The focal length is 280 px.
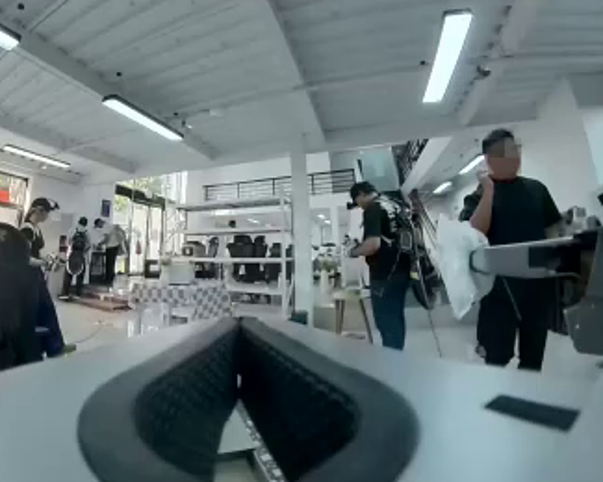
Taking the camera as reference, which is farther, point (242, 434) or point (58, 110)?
point (58, 110)

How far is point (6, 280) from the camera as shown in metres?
0.578

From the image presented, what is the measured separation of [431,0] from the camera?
166.4 cm

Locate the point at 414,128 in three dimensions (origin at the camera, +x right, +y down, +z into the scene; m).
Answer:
(1.694, -1.545, 3.835)

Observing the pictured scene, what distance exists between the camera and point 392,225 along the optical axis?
236.0 centimetres

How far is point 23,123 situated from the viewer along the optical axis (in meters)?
2.399

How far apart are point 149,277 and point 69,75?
2.412 meters

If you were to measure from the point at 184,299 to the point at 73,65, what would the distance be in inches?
96.33

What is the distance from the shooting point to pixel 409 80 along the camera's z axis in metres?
2.805

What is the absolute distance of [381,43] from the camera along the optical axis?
7.091 ft

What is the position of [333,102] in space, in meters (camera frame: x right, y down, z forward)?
(0.441, -1.660, 3.190)

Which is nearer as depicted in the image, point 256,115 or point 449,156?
point 256,115

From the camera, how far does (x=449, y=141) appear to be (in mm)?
4268

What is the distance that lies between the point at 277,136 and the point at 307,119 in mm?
739

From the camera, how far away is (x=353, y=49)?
7.260 feet

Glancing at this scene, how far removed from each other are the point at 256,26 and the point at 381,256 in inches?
84.46

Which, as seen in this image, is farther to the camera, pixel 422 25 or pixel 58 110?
pixel 58 110

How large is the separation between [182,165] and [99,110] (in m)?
1.731

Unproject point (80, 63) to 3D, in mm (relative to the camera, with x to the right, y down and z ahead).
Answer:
(-2000, -1594, 1715)

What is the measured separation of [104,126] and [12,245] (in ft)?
10.970

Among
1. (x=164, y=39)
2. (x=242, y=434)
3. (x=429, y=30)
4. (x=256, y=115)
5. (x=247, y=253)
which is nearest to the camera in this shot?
(x=242, y=434)

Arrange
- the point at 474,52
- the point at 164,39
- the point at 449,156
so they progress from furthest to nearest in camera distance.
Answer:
the point at 449,156 → the point at 474,52 → the point at 164,39

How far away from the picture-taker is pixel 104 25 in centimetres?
139.7
